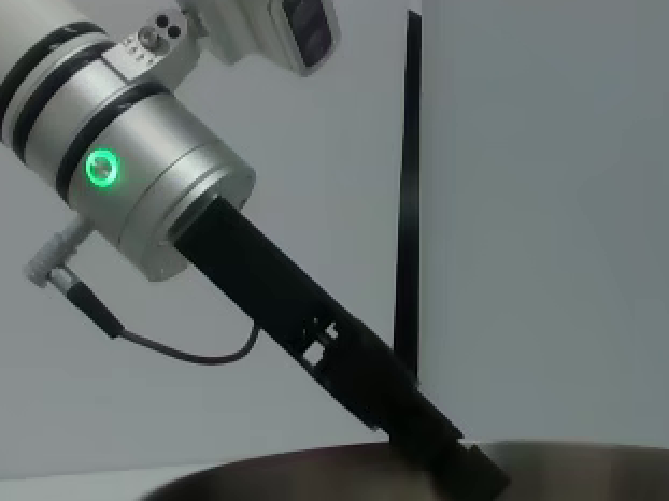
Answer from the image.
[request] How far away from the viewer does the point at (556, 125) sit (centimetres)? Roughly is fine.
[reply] Approx. 88 cm.
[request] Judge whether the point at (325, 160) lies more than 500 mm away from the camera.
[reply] Yes.
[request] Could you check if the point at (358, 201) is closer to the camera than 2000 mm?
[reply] Yes.
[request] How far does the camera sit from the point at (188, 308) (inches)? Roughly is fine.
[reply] Approx. 36 in.
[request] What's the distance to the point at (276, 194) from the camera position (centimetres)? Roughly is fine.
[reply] Approx. 95 cm.
